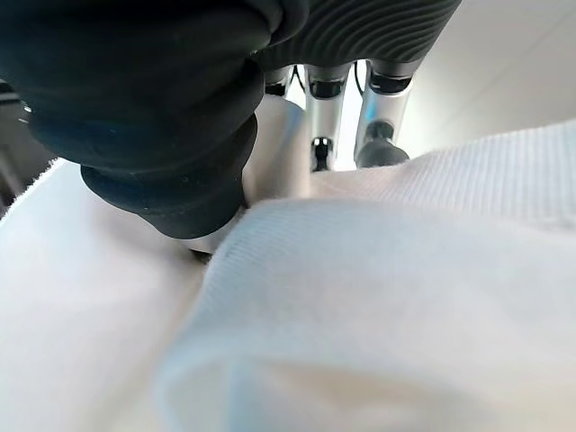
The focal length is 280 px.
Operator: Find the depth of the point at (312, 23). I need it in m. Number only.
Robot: 0.082
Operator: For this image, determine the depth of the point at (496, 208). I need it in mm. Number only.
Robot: 67
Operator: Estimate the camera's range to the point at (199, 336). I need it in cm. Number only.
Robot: 7.6
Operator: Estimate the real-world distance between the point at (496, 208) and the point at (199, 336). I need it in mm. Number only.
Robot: 80
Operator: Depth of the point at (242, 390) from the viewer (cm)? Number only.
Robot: 7.1
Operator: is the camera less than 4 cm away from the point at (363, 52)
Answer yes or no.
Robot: No
